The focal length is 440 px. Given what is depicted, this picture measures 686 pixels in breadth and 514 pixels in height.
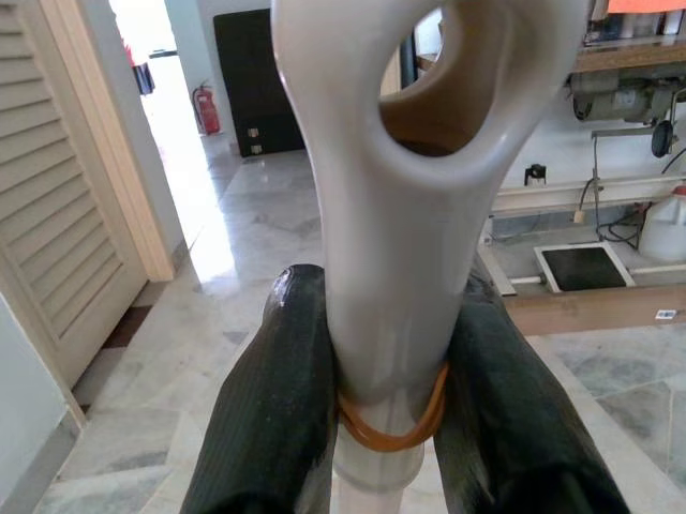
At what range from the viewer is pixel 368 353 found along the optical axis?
0.222ft

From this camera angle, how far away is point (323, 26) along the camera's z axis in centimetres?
6.1

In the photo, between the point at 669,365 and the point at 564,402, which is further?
the point at 669,365

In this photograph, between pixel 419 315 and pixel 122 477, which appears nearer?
pixel 419 315

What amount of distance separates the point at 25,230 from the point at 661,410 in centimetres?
164.8

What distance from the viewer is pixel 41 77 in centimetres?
126.5

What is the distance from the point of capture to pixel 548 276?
1.380 meters

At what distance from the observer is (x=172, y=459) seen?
1.017 meters

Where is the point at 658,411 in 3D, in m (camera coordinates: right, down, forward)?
(0.719, 0.363, 1.009)

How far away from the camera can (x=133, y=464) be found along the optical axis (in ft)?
3.331

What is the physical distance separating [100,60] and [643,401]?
1.811 metres

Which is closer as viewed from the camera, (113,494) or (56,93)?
(113,494)

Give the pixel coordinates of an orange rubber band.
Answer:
(388, 443)

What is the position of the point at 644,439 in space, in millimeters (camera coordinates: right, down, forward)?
(651, 405, 956)

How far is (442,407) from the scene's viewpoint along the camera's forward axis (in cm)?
7.3

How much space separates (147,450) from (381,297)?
3.907 ft

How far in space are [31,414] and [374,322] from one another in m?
1.191

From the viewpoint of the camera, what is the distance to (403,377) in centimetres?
7.0
